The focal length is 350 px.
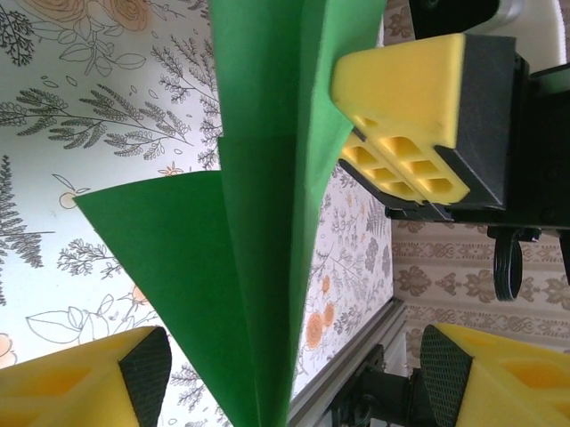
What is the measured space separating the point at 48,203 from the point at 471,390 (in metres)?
0.176

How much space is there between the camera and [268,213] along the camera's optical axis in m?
0.091

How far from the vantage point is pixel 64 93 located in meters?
0.164

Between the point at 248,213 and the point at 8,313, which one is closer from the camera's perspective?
the point at 248,213

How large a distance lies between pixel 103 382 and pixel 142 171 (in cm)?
15.6

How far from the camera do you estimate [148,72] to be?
0.673 ft

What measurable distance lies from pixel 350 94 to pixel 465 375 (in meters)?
0.078

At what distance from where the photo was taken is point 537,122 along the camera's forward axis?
5.12 inches

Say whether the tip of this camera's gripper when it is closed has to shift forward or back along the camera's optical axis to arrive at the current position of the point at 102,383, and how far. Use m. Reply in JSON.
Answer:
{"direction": "back", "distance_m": 0.030}

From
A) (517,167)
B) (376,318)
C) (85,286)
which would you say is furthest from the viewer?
(376,318)

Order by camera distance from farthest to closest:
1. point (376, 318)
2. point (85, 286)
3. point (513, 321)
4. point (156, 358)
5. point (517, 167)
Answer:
point (513, 321) → point (376, 318) → point (85, 286) → point (517, 167) → point (156, 358)

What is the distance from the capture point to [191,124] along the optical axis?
0.768ft

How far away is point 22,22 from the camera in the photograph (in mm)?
150

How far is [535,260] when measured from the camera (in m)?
0.637

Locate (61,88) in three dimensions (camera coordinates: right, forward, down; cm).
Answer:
(-10.8, 16.3, -6.0)

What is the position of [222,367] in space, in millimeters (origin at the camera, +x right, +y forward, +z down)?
(-18, 92, 41)

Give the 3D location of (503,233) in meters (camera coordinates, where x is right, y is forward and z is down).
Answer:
(0.098, 0.157, 0.009)

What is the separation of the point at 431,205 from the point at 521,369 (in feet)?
0.254

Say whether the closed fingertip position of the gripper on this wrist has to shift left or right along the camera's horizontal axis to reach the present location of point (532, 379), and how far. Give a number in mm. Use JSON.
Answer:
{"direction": "right", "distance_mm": 48}

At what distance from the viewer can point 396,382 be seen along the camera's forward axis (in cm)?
47.2

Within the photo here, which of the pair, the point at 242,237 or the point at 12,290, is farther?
the point at 12,290

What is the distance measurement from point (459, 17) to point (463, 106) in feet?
0.279

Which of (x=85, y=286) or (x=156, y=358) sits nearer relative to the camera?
(x=156, y=358)

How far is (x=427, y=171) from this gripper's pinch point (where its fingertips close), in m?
0.071

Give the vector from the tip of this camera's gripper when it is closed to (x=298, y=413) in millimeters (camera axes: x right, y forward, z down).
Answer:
(9, 262, 172)

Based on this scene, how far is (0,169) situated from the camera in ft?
0.467
